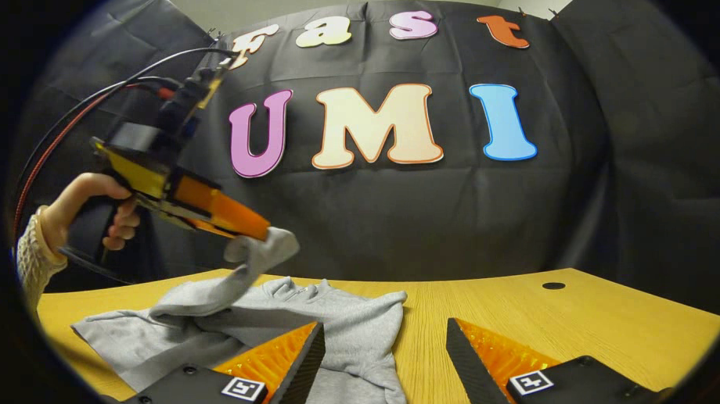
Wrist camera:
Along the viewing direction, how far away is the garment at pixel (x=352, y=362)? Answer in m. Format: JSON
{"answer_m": 0.226}

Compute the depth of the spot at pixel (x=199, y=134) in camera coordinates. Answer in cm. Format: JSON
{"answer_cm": 80.7}

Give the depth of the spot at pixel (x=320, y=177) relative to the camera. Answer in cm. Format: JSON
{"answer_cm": 70.8}

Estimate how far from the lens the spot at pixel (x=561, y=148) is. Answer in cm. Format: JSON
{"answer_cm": 59.2}

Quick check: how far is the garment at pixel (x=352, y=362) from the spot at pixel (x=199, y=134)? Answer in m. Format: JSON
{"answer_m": 0.993}

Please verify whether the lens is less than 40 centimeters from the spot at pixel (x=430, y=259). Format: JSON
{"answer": false}

